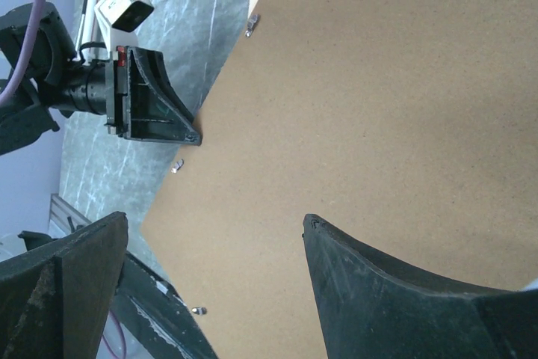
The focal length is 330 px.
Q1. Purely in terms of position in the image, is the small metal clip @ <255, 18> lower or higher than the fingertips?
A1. higher

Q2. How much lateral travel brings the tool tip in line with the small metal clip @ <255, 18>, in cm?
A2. 3.5 right

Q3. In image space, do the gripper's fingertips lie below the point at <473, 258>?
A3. no

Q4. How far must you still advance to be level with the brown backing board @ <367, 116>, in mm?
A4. 135

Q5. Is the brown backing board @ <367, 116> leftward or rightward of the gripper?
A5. right

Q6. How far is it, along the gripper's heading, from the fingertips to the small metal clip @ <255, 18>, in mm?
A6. 274

